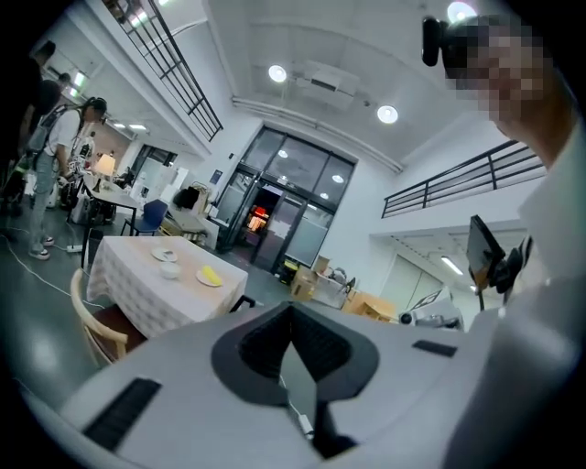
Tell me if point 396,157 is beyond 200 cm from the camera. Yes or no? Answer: Yes
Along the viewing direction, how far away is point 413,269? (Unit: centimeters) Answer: About 354.3 cm.
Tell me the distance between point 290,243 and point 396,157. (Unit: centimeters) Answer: I'd say 425.1 cm.
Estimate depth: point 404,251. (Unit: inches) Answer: Depth: 140.9 in.
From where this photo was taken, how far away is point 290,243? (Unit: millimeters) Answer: The camera is 3929 mm from point 290,243.
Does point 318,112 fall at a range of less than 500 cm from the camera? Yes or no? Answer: Yes
